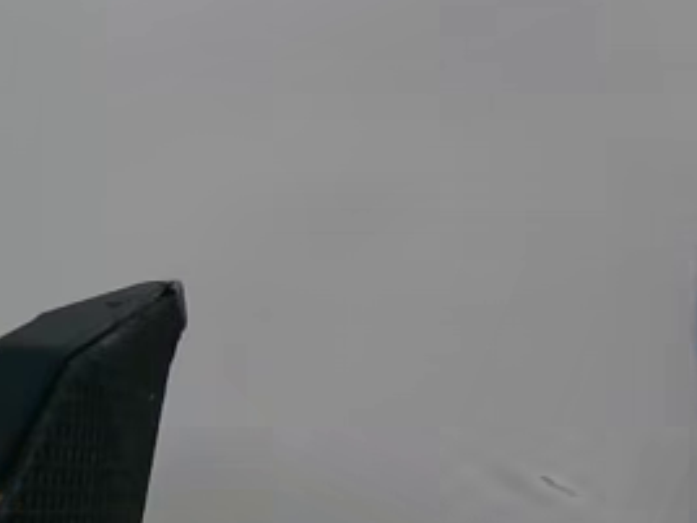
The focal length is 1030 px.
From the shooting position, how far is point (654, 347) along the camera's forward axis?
18.0 cm

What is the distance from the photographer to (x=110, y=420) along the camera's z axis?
0.273ft

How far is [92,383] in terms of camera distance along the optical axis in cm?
8.0

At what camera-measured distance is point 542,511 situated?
0.158 meters

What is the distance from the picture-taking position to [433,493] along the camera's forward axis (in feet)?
0.508

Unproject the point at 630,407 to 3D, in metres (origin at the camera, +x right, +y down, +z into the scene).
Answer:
(0.048, 0.025, 0.172)

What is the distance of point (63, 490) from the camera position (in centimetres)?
7.4

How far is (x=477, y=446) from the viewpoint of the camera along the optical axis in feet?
0.533

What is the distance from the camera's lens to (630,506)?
0.528ft

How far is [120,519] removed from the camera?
85 mm
